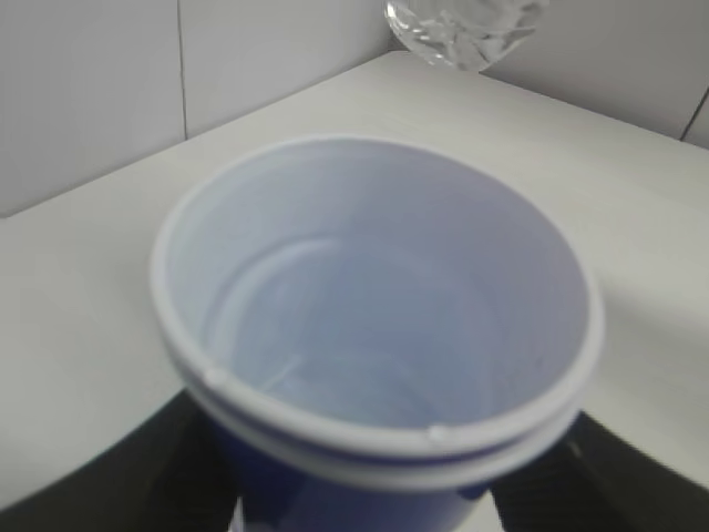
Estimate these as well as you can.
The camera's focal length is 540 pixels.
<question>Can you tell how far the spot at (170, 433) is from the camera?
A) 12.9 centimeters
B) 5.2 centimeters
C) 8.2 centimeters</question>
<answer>C</answer>
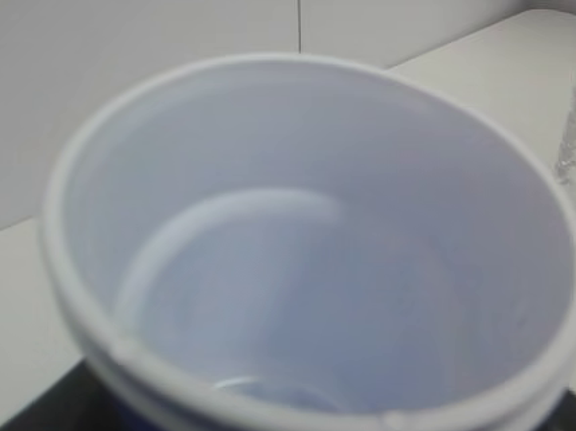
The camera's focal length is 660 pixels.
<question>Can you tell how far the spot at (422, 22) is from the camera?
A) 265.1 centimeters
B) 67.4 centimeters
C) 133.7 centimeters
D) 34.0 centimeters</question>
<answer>B</answer>
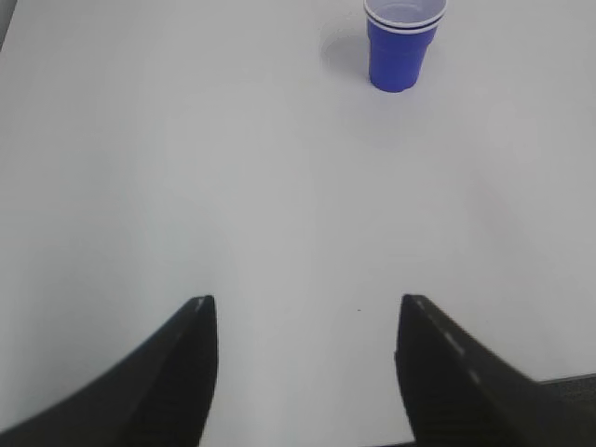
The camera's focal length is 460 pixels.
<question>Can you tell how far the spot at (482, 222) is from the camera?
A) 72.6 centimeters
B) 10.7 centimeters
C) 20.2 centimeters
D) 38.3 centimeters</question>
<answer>D</answer>
